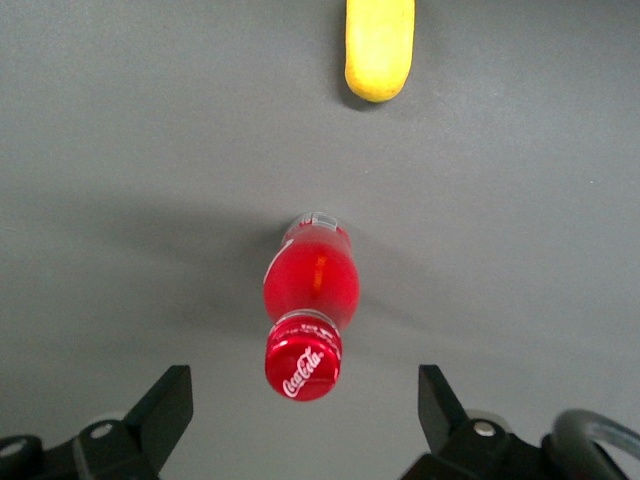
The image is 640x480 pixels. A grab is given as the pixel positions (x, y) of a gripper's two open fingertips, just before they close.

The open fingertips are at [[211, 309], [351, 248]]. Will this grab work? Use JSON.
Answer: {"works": false, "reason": "slips"}

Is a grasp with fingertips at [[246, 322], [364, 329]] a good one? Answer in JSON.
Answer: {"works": true}

